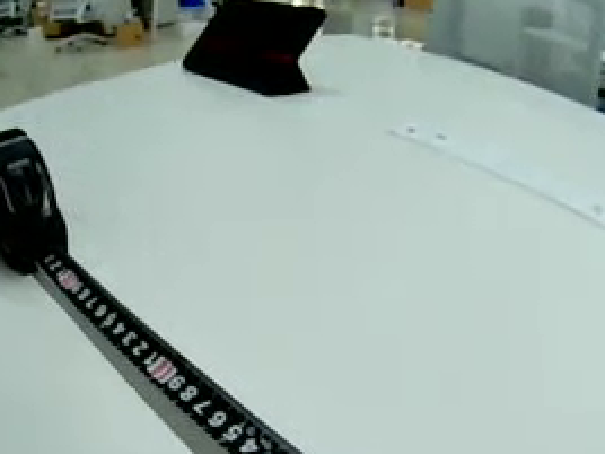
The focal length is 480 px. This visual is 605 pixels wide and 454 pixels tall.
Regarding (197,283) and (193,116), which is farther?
(193,116)

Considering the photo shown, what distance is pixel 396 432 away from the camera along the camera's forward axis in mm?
208

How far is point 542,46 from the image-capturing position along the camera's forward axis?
3.232 feet

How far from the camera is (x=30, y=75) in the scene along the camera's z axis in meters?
3.34

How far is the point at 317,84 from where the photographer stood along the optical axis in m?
0.63

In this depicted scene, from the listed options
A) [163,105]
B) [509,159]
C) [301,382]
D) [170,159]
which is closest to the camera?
[301,382]

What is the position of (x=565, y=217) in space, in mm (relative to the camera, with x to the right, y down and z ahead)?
(246, -12, 396)

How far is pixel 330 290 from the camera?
11.35 inches

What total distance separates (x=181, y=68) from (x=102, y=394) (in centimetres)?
60.4

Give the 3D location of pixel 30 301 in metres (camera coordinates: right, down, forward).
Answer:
(-0.164, 0.045, 0.255)

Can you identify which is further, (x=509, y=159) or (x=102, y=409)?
(x=509, y=159)

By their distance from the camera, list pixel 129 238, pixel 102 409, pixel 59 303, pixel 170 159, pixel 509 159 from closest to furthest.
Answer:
pixel 102 409 → pixel 59 303 → pixel 129 238 → pixel 170 159 → pixel 509 159

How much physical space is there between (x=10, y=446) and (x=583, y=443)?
289 mm

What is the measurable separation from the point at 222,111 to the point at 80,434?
0.41m

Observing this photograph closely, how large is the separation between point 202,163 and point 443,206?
0.21 metres

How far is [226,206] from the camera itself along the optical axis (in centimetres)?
35.7

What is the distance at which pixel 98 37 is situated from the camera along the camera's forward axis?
4191mm

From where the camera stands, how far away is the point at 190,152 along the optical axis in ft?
1.41

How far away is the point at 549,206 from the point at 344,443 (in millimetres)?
320

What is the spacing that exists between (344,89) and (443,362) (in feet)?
1.49

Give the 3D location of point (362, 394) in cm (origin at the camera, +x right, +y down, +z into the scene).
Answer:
(3.2, 8.1, 22.5)

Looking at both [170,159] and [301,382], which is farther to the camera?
[170,159]

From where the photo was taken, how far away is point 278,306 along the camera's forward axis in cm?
27.2
